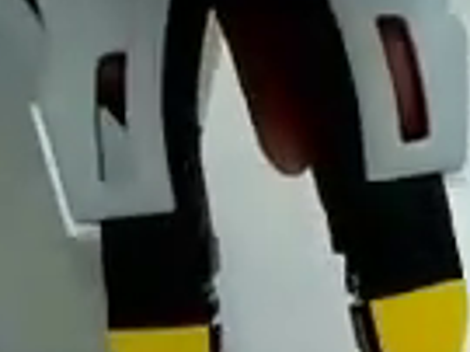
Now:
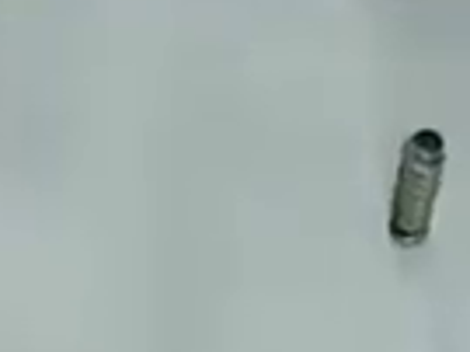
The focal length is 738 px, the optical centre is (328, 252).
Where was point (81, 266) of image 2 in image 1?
out of view
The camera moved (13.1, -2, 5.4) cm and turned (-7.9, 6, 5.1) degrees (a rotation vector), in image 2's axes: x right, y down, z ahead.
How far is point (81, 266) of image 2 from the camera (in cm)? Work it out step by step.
Match in image 1: out of view, so can't triangulate
Estimated depth ~ 28.6 cm
